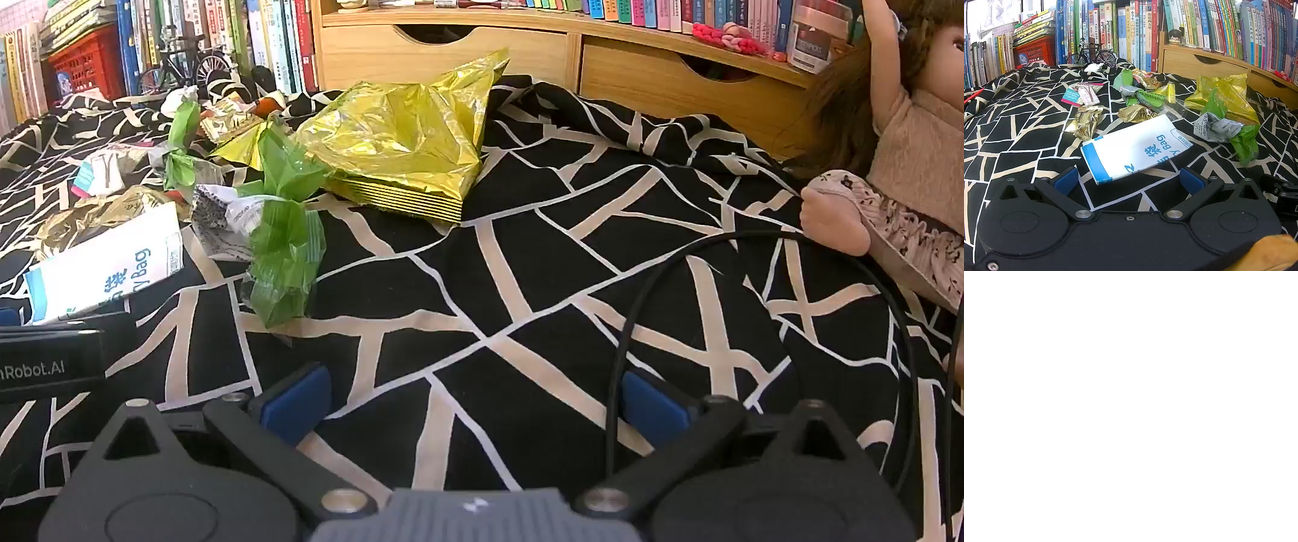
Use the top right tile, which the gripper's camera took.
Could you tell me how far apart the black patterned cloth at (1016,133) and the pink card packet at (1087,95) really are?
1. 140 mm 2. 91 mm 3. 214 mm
1
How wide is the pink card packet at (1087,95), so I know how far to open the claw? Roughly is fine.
26 mm.
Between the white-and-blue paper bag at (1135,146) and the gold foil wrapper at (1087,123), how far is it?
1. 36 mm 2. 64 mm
2
